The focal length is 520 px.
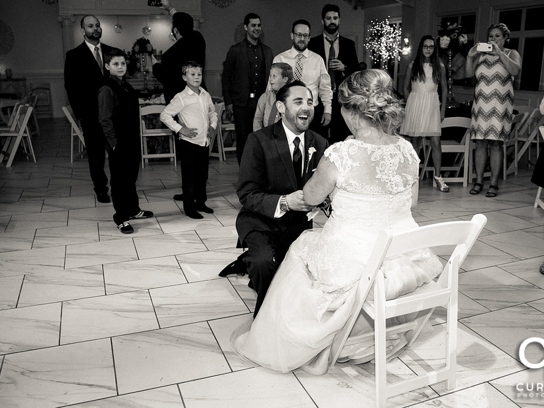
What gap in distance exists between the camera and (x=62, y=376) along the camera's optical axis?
2340 mm

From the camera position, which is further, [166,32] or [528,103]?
[166,32]

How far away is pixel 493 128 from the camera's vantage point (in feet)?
17.5

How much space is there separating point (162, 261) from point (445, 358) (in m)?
2.08

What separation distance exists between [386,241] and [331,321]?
19.8 inches

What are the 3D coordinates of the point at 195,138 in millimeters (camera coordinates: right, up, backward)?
(-649, 557, -4405)

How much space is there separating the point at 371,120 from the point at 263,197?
2.41 feet

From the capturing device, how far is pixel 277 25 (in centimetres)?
1427

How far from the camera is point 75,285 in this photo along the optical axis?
131 inches

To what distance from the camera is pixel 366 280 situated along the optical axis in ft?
6.47

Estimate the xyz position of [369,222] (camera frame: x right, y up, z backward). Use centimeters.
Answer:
(41, -8, -218)

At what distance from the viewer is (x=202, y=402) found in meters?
2.14

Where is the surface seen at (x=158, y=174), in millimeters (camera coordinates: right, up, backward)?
(-1441, 379, -6657)

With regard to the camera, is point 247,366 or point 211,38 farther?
point 211,38

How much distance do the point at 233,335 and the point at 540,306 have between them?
1777 millimetres

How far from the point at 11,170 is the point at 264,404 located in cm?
601

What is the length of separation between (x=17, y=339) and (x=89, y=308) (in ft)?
1.39

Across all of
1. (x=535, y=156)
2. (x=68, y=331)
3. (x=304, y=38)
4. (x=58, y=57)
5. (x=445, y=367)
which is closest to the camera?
(x=445, y=367)

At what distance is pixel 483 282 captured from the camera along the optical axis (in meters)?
3.32

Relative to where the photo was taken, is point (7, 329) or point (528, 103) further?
point (528, 103)

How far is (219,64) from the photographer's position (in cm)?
1398

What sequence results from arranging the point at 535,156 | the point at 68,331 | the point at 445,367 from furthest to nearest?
the point at 535,156
the point at 68,331
the point at 445,367

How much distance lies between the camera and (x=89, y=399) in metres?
2.17
